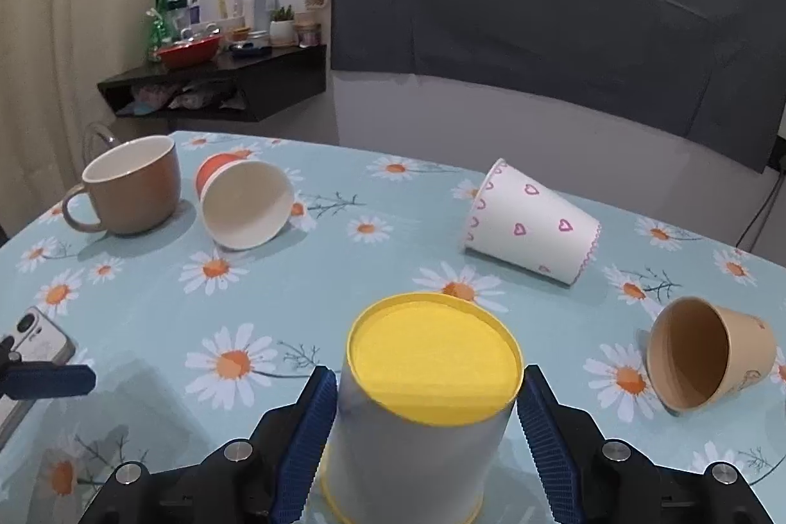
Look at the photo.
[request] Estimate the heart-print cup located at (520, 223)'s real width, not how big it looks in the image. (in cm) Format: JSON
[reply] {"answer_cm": 6.2}
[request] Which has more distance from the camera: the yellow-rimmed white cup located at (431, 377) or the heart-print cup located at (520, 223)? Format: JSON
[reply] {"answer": "heart-print cup"}
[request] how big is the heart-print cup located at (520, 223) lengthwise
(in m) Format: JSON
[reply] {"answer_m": 0.091}
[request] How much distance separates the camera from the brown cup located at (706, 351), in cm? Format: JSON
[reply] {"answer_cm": 21.4}
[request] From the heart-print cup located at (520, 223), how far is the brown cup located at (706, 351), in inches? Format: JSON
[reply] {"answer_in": 6.3}
